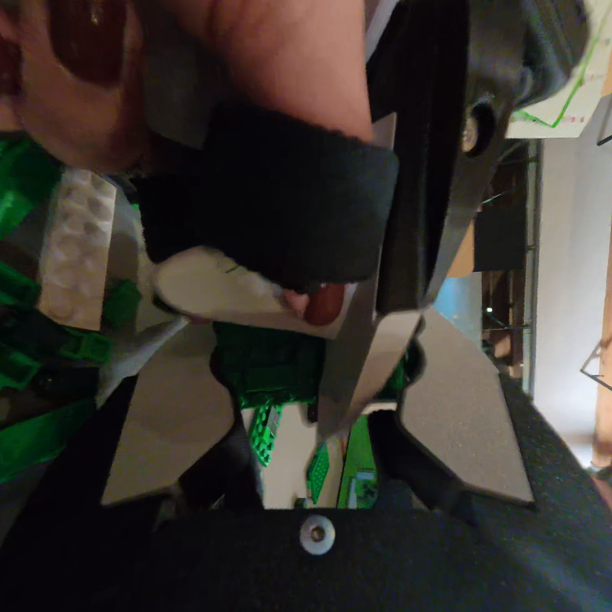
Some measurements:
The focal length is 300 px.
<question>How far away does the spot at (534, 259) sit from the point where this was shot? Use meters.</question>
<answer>3.270</answer>
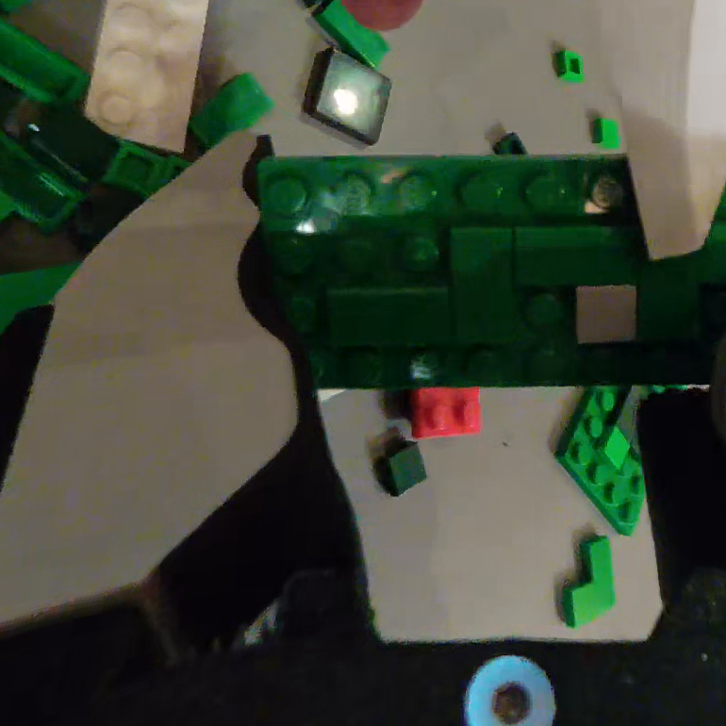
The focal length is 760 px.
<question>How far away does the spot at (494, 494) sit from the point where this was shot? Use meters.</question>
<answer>0.178</answer>
